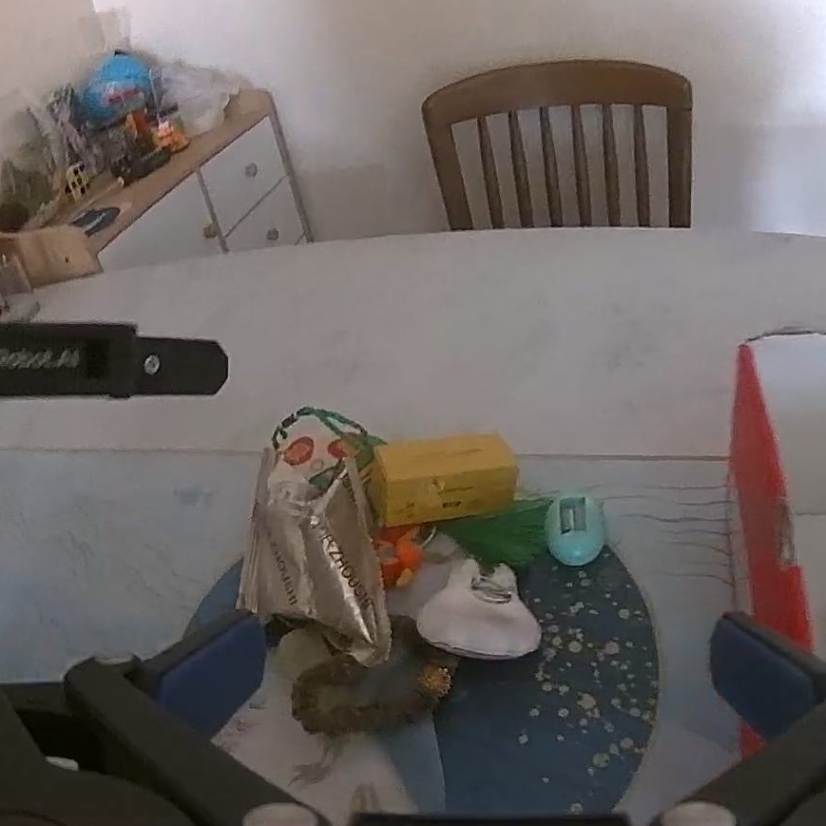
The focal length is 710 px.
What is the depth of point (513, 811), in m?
0.255
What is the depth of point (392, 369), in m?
0.490
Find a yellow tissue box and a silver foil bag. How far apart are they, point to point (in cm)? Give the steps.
Yellow tissue box: at (456, 476), depth ~ 34.8 cm
Silver foil bag: at (314, 566), depth ~ 31.0 cm
Gap across the image ~ 7.4 cm
Depth gap = 34.8 - 31.0 = 3.8 cm
Distance = sqrt(gap across the image**2 + depth gap**2) = sqrt(7.4**2 + 3.8**2) = 8.3 cm
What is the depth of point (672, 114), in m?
1.009
